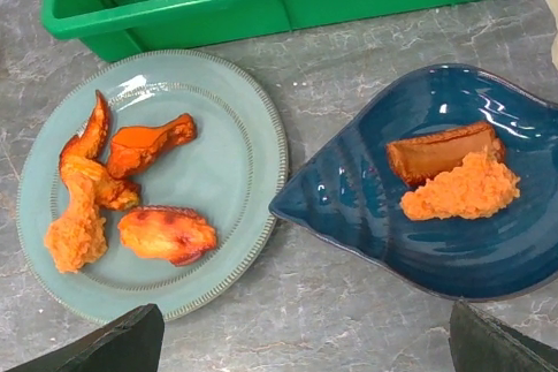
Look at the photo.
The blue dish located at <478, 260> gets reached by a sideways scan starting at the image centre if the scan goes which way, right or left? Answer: right
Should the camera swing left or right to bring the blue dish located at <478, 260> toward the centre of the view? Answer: right
